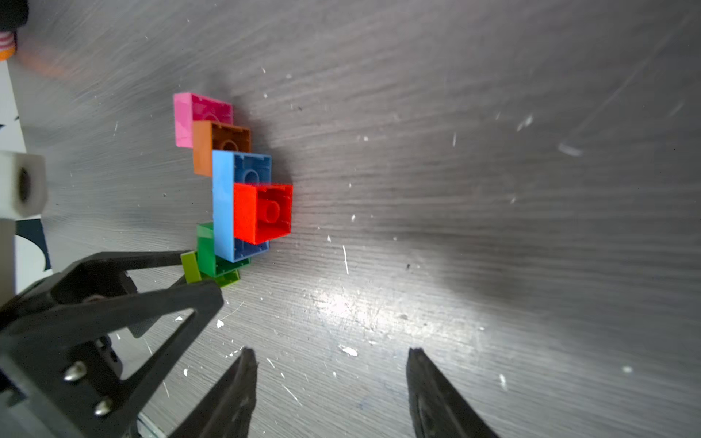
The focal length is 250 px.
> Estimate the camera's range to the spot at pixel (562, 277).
The estimated depth of the spot at pixel (562, 277) from the camera is 9.7 centimeters.
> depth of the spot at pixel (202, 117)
By my estimate, the spot at pixel (202, 117) is 16.1 centimeters from the camera.
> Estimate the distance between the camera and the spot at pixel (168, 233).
Along the camera's viewing axis, the spot at pixel (168, 233) is 25.8 centimeters out.
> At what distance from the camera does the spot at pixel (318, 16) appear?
The distance between the lens and the spot at pixel (318, 16) is 13.5 centimeters.
